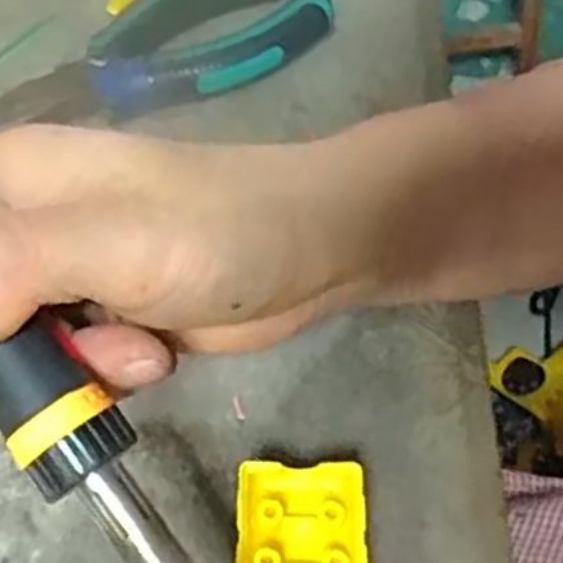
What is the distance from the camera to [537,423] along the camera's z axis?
3.537 ft

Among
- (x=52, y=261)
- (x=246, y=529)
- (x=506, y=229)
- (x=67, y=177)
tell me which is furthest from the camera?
(x=506, y=229)

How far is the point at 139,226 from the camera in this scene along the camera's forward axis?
0.188 m

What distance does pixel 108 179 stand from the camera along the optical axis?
0.650ft

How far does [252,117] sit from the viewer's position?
33.6 centimetres

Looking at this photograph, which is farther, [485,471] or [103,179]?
[485,471]

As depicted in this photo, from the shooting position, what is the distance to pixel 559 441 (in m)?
1.029

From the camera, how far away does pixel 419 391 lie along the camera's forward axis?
278 millimetres

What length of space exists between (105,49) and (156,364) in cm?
16.9

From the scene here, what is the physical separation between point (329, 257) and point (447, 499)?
0.290 ft

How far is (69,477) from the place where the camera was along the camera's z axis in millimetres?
178

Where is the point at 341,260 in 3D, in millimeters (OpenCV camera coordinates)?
(14, -5, 224)

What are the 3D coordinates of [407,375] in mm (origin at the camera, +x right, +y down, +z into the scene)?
(39, 29, 281)

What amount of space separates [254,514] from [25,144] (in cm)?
10.9

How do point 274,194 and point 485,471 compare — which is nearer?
point 274,194

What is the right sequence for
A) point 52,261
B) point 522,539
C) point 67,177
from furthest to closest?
point 522,539
point 67,177
point 52,261

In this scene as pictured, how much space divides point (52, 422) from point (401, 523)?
11.8cm

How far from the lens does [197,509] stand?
0.844 ft

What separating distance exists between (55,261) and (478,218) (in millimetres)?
122

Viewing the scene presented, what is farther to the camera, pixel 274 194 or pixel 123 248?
pixel 274 194

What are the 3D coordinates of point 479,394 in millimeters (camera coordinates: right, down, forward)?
(60, 35, 279)

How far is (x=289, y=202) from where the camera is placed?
21.2cm
